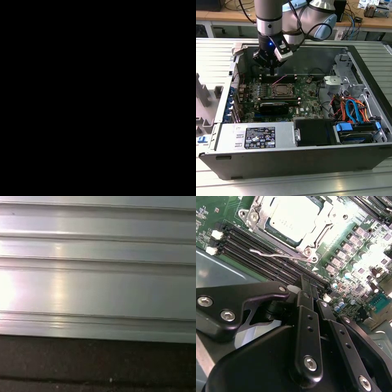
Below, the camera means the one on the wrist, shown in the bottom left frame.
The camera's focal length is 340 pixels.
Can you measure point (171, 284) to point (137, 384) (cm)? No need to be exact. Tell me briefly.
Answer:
As the crow flies, point (171, 284) to point (137, 384) is 19 cm.
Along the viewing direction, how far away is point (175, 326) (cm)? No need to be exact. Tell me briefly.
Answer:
Point (175, 326) sits 25 cm from the camera.
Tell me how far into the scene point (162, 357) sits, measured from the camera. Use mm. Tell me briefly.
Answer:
The z-distance from the camera to point (162, 357) is 61 mm.
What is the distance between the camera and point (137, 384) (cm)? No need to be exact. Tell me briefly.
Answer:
From the viewpoint of this photo, point (137, 384) is 6 cm away.
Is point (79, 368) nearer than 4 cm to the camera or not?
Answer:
nope
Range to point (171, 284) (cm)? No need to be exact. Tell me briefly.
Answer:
Point (171, 284) lies at roughly 24 cm from the camera.
